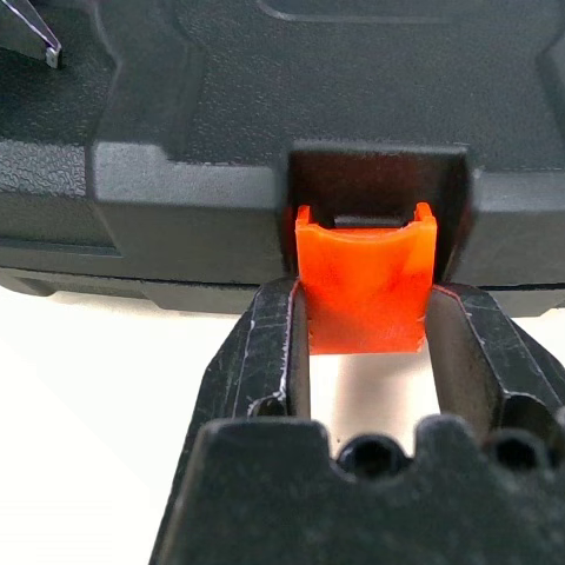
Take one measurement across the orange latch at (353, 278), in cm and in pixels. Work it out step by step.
Physical span ≈ 2.8 cm
Opposite edges: (302, 280), (432, 276)
Span in the image = √((432 - 302)² + (280 - 276)²) = 130 px
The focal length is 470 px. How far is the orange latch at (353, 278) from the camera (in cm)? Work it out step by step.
Distance = focal length × physical span / span in the image = 470 × 2.8 / 130 = 10.1 cm
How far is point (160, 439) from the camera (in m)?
0.134
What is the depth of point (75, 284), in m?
0.125
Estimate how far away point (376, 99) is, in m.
0.095
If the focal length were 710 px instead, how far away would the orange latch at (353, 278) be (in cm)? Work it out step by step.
Distance = focal length × physical span / span in the image = 710 × 2.8 / 130 = 15.3 cm
